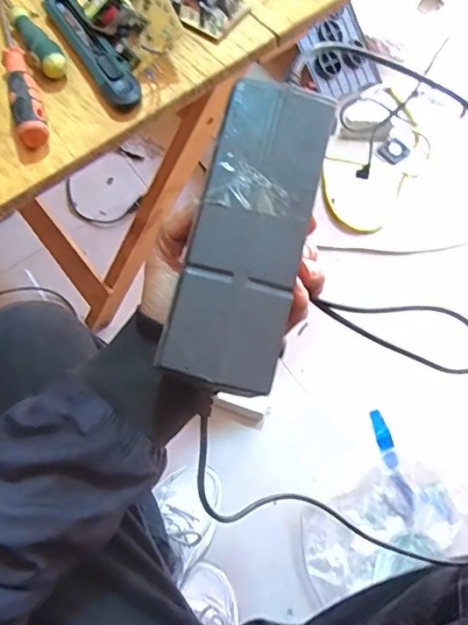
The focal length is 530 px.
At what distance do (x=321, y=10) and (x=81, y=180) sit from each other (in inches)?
25.71

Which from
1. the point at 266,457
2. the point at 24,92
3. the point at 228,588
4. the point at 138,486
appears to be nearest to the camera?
the point at 138,486

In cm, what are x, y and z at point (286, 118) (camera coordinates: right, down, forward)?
(3.0, -11.3, 30.6)

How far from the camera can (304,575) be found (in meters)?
0.796

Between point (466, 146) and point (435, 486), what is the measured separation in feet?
2.220

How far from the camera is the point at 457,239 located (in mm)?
1051

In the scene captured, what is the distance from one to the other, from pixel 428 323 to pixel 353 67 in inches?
21.75

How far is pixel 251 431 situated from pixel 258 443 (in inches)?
0.86

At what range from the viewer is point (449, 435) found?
0.894m

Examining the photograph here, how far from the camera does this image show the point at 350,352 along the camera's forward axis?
37.72 inches

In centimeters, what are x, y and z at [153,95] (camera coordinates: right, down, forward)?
(-7.0, -18.7, 44.6)

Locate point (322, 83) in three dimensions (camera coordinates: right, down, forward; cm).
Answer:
(17.5, -46.1, 106.5)

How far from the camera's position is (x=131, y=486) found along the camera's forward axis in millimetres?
346

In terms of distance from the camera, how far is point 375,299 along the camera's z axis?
3.278ft

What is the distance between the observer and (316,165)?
30.3 centimetres

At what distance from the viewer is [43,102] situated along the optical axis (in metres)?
0.420

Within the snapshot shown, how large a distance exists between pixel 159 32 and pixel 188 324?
291 mm

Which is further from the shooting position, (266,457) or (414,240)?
(414,240)

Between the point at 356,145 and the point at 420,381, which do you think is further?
the point at 356,145

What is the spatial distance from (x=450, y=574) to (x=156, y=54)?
0.534m

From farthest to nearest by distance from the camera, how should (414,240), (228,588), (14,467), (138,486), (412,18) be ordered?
(412,18) → (414,240) → (228,588) → (138,486) → (14,467)

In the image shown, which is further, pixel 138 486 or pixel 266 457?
pixel 266 457

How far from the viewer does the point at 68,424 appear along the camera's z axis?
0.335 meters
